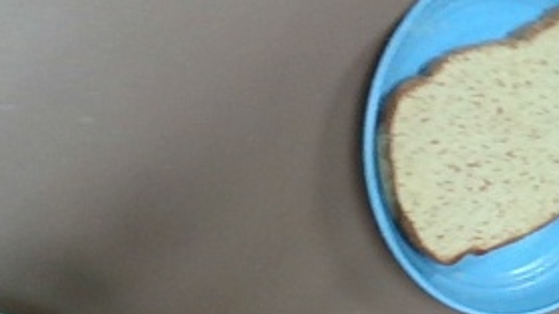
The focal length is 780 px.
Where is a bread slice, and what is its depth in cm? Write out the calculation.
Location: (493, 137)
Edges: (459, 51), (534, 229)
Size in the image = √((534 − 459)² + (229 − 51)²) = 193 px
Physical size ≈ 10.8 cm
Depth = focal length × physical size ÷ size in the image = 780 × 10.8 ÷ 193 = 43.6 cm
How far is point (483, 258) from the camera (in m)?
0.444
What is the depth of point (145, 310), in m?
0.383
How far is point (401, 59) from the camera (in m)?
0.413
